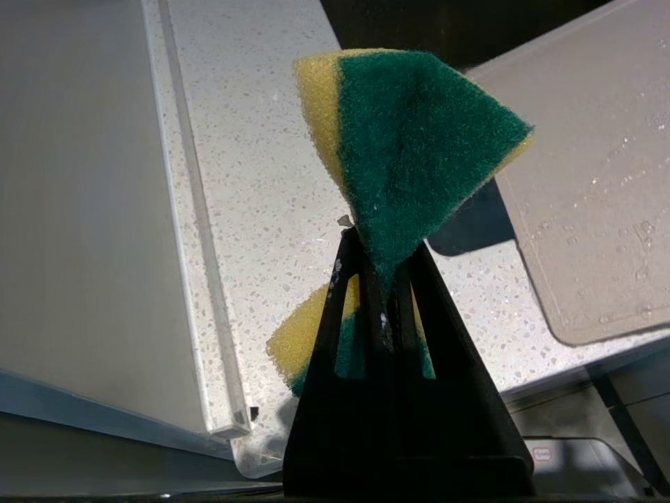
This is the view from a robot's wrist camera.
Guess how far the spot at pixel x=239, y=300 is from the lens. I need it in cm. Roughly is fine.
Its depth is about 34 cm.
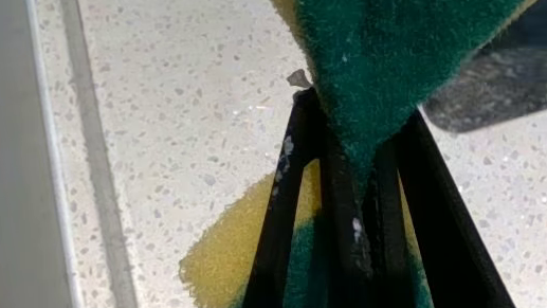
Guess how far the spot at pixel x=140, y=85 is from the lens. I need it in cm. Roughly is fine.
Its depth is about 36 cm.
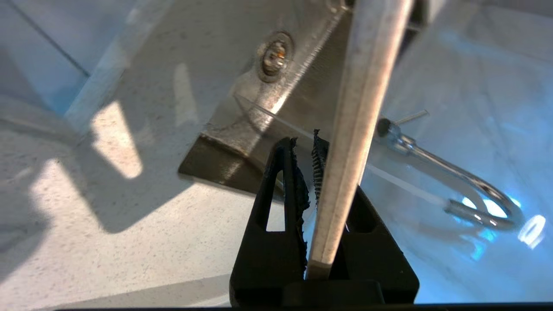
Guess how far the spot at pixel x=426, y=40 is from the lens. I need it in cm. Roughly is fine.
Its depth is about 64 cm.
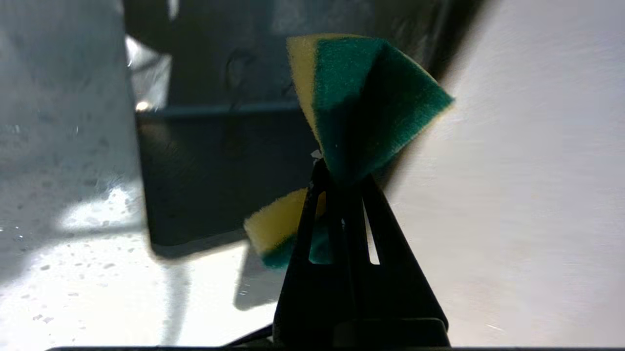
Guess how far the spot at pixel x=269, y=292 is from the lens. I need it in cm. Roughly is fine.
Its depth is about 26 cm.
